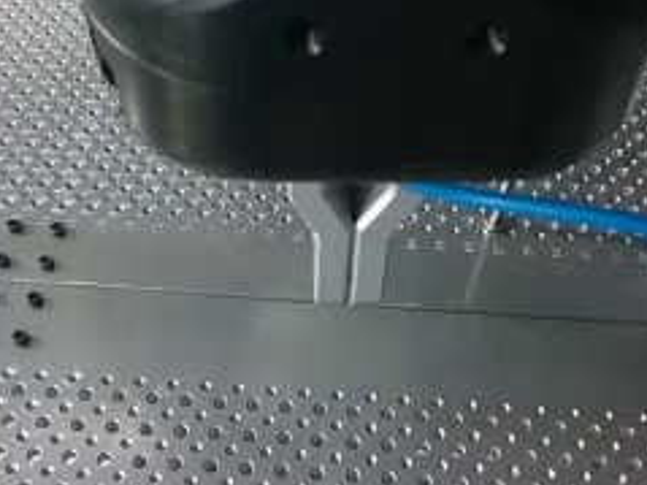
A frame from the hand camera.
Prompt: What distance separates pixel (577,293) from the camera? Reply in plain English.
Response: Maybe 55.7 centimeters.

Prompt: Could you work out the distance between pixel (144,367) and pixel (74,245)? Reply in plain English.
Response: Looks like 11.4 centimeters.

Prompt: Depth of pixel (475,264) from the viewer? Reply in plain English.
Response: Looks like 56.8 centimeters.

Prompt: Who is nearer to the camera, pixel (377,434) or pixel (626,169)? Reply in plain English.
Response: Pixel (377,434), I think.

